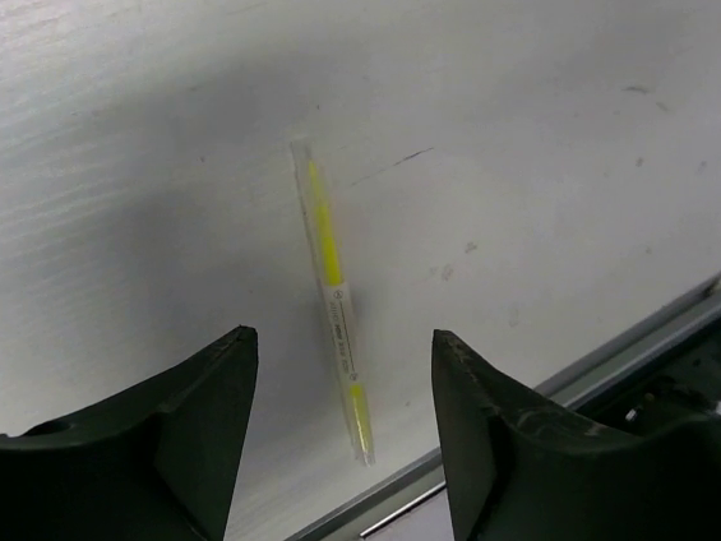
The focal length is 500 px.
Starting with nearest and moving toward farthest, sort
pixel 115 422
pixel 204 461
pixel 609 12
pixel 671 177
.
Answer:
pixel 115 422
pixel 204 461
pixel 609 12
pixel 671 177

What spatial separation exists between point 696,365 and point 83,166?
0.372m

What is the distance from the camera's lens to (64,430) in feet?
0.240

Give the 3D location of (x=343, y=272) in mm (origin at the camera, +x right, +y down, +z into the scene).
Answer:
(-6, 1, 193)

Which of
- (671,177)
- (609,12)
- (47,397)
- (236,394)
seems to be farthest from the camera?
(671,177)

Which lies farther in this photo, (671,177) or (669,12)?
(671,177)

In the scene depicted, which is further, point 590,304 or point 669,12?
point 590,304

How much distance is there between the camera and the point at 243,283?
177 mm

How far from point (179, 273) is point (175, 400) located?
0.274 feet

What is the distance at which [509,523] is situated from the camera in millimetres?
69

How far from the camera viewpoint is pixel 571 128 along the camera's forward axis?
213 mm

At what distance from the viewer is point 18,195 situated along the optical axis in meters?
0.138

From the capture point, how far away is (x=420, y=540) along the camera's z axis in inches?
11.13

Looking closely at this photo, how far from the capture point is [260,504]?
22.4cm

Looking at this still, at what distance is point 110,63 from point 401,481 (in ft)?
0.749

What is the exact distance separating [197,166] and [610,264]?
0.700ft

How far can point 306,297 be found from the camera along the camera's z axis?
191mm

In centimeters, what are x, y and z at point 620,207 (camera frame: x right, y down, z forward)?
(12.9, -3.1, 24.8)

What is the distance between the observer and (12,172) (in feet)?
0.443

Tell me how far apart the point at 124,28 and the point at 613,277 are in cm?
25.0

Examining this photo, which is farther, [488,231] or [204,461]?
[488,231]

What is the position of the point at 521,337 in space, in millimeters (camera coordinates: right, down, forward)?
(82, 34, 255)

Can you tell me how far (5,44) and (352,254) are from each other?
0.392ft
